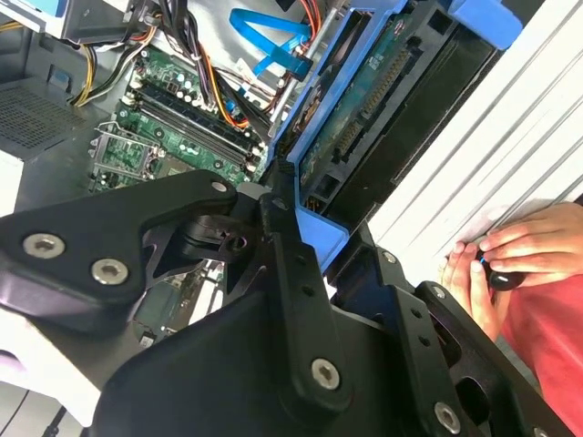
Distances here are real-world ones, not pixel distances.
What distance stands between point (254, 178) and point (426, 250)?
26.3cm

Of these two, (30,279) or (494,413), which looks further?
(494,413)

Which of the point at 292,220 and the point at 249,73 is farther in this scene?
the point at 249,73

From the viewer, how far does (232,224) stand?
11.4 centimetres

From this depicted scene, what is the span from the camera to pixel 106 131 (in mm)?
412

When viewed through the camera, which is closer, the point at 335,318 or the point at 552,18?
the point at 335,318

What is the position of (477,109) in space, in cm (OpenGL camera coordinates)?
(21.6, 12.2, -41.2)

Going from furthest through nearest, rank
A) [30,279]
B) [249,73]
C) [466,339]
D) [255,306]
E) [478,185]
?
[478,185] > [249,73] > [466,339] > [255,306] > [30,279]

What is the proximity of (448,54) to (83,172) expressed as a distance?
43.6 cm

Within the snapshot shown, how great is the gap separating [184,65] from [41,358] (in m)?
0.38

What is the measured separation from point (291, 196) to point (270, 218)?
0.02 metres

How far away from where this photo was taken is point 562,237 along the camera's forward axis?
0.42 m

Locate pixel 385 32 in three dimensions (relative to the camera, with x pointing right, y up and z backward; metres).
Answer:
(0.032, 0.061, -0.119)

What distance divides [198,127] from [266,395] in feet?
1.24

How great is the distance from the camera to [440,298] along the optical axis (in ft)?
0.39

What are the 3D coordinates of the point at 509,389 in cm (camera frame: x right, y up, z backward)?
(5.5, -4.3, -8.9)

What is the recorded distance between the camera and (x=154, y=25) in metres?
0.34

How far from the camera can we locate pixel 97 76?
15.62 inches

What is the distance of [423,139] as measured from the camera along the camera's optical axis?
0.371 feet

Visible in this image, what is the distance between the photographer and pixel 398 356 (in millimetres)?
83

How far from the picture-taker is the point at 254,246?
11.2 centimetres

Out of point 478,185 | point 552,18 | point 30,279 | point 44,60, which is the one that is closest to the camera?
point 30,279

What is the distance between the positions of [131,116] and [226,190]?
1.165ft
